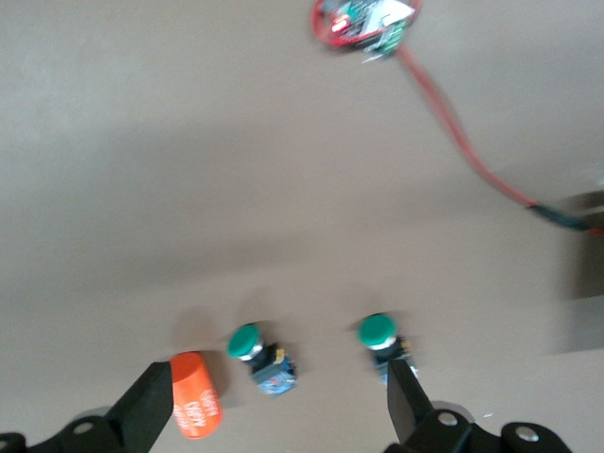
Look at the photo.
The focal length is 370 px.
The way the orange cylinder must go, vertically in the frame, to land at the green-capped button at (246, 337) is up.
To bring the orange cylinder to the horizontal middle of the image, push it to the right.
